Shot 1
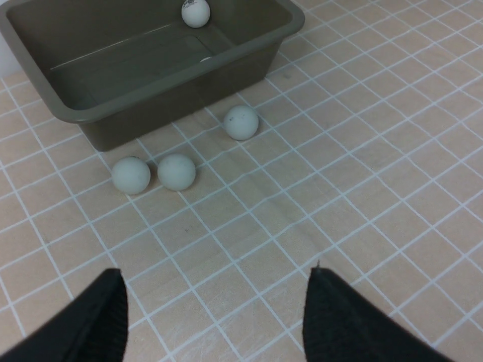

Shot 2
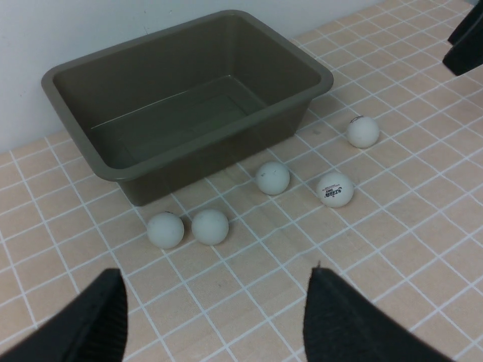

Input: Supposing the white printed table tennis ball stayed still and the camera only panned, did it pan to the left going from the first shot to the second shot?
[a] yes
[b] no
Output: a
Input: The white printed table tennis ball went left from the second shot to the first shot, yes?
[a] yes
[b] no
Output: a
